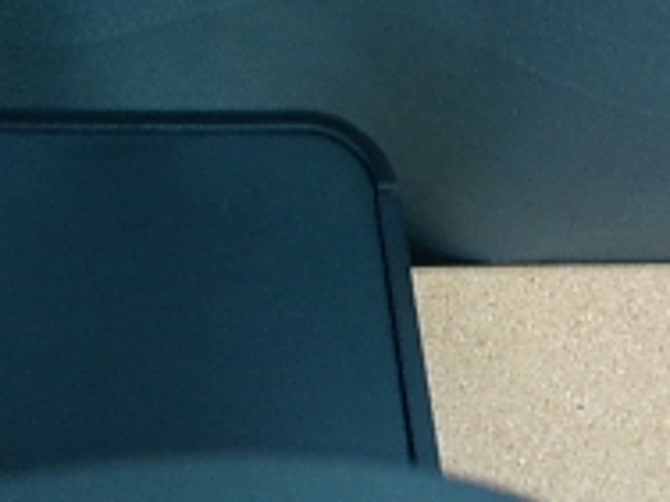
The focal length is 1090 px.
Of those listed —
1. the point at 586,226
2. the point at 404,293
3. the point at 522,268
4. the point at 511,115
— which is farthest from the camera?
the point at 522,268

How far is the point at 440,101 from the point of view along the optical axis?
17.06 inches

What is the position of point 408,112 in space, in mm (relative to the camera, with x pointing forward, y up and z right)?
(446, 57, 30)

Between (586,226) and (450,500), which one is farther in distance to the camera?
(586,226)

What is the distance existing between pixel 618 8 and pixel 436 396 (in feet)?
0.811

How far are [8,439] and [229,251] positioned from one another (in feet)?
0.177

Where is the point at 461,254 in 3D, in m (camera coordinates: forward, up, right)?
(0.571, -0.002, 0.066)

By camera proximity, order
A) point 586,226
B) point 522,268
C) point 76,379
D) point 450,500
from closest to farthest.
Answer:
point 450,500
point 76,379
point 586,226
point 522,268

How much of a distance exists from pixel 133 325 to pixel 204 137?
0.145ft

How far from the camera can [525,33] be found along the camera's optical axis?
377mm

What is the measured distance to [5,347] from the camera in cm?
20.0

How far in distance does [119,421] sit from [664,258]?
446 millimetres

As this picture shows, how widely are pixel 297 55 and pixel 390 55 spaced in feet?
0.115

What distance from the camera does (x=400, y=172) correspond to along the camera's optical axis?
1.636 feet

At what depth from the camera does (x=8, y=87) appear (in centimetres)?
39.1

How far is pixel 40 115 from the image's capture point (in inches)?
8.73

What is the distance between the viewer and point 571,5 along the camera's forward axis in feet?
1.161

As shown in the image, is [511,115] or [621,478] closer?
[511,115]

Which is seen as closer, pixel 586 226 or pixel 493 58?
pixel 493 58

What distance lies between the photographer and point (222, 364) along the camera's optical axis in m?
0.206

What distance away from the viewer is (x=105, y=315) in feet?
0.675

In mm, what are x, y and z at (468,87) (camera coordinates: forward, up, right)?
(419, 63, 52)

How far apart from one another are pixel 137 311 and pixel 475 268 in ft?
1.263
